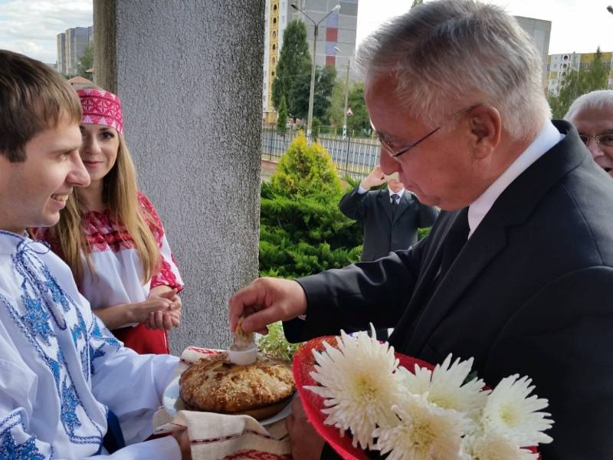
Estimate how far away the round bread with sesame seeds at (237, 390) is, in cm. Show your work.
Edge pixels: (181, 375), (294, 392)
True size ≈ 31.1 cm
Size in pixels = √((294 - 181)² + (392 - 375)²) = 114 px
Focal length ≈ 560 px
Distance = focal length × true size / size in pixels = 560 × 31.1 / 114 = 152.8 cm
